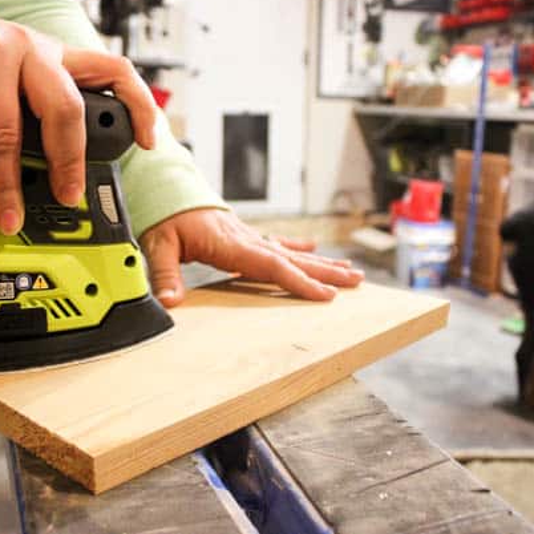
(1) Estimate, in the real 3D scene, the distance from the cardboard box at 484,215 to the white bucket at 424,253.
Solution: 0.28 metres
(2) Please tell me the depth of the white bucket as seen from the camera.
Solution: 3.70 metres
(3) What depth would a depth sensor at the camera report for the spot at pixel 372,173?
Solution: 5.07 metres
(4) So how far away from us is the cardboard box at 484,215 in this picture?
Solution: 3.64 metres
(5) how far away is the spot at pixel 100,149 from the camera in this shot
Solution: 0.82 metres
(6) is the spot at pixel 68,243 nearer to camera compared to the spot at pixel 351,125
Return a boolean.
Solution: true
